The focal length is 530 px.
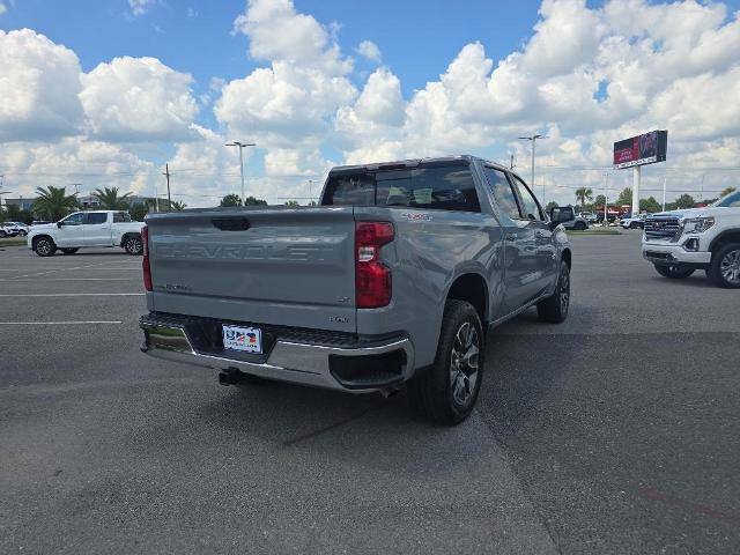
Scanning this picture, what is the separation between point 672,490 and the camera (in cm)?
278

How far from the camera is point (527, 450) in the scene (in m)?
3.28

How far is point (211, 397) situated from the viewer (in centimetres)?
430

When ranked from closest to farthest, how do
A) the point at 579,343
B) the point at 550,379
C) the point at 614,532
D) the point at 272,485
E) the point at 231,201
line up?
1. the point at 614,532
2. the point at 272,485
3. the point at 550,379
4. the point at 579,343
5. the point at 231,201

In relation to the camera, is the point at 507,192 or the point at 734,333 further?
the point at 734,333

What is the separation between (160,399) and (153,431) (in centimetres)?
66

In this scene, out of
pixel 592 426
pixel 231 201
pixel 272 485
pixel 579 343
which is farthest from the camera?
pixel 231 201

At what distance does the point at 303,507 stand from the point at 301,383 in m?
0.68

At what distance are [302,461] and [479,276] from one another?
1891 mm

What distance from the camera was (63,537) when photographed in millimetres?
2475

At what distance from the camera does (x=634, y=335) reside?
6.15 meters

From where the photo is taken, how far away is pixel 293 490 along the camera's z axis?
112 inches

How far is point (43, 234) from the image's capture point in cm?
2127

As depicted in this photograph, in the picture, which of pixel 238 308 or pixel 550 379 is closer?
pixel 238 308

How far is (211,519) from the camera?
260 centimetres

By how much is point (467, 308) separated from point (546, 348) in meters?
2.36

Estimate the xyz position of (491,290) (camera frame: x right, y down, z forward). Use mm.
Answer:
(977, 106, 4246)

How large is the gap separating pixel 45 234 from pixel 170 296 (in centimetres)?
2109

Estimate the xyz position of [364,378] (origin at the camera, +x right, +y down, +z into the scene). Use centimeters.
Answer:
(-3, 57, 301)

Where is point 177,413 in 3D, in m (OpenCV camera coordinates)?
(-1.44, 1.02, 3.96)

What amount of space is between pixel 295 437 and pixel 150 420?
114 cm

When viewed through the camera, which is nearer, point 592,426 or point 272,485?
point 272,485

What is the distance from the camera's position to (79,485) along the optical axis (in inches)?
116
